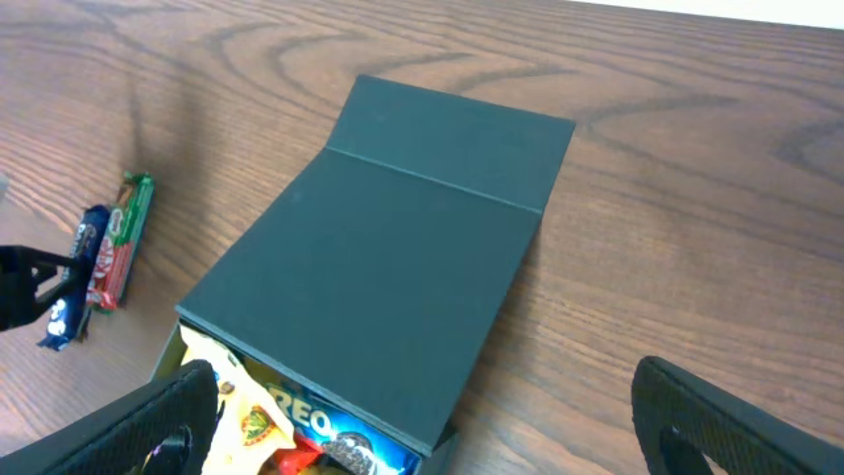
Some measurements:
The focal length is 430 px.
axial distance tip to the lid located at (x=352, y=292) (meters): 0.176
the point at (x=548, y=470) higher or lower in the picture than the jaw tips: lower
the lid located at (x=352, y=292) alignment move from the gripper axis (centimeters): left by 4.5, then down by 8.5
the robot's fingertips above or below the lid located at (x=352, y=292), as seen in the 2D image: below
